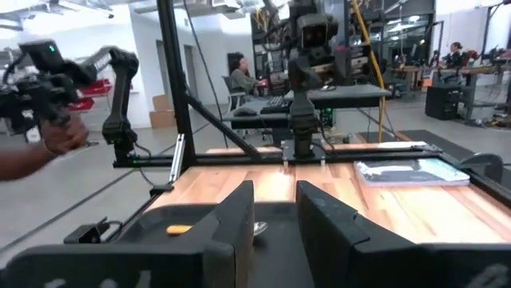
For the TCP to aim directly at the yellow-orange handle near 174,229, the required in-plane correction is 15.9 cm left and 25.7 cm down.
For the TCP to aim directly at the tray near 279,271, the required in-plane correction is 2.6 cm right and 23.9 cm down.
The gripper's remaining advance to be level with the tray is 18.4 cm.
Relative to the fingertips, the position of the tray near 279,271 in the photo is lower.
